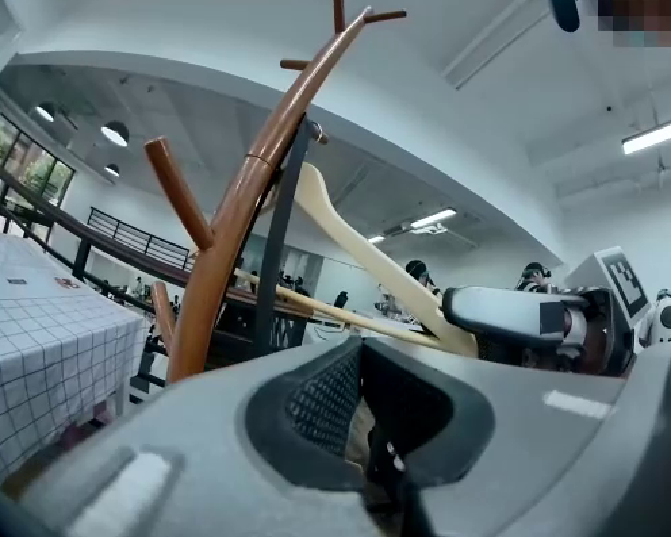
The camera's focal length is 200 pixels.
Operator: Say whether pixel (209, 171) is located less than 10 ft from the camera that shot this.
A. Yes
B. No
Robot: B
Operator: Say whether pixel (540, 233) is located less than 3 ft from the camera that shot this.
A. No
B. Yes
Robot: A
Operator: Say whether pixel (434, 123) is located less than 9 ft from the camera that shot this.
A. No
B. Yes
Robot: B
Operator: Say whether pixel (306, 56) is located less than 2 ft from the camera that shot this.
A. Yes
B. No
Robot: B
Operator: Say whether pixel (333, 260) is located less than 10 ft from the camera that shot this.
A. Yes
B. No
Robot: B
Operator: Say whether pixel (207, 286) is located less than 0.4 ft from the camera that shot this.
A. No
B. Yes
Robot: A
Operator: how far pixel (306, 56) from pixel (540, 233)
A. 3.2 ft
B. 5.6 ft
C. 17.5 ft
D. 9.9 ft
Robot: D
Operator: Find the distance between pixel (349, 391) and the camera.
A. 0.3 ft
B. 0.5 ft
C. 0.2 ft
Robot: A
